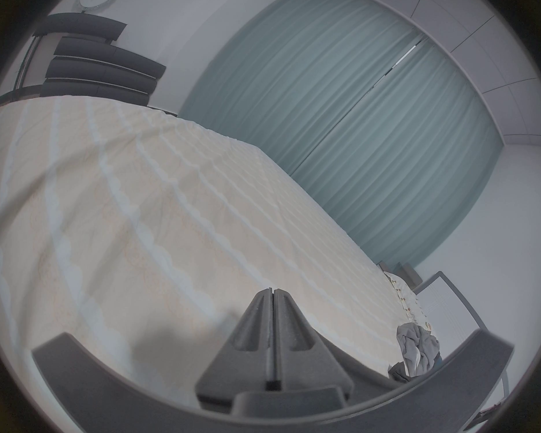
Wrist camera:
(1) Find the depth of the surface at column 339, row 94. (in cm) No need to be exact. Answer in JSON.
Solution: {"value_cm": 106}
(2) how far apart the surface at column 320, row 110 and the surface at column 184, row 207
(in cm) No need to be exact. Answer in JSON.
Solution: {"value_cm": 148}
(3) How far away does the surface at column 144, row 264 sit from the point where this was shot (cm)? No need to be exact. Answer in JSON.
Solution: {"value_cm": 10}
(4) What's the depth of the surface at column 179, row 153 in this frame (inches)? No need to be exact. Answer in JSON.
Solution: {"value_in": 10}
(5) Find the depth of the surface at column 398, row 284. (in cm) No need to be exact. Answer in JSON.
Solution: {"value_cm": 92}
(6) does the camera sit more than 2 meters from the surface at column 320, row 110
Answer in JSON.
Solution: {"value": false}
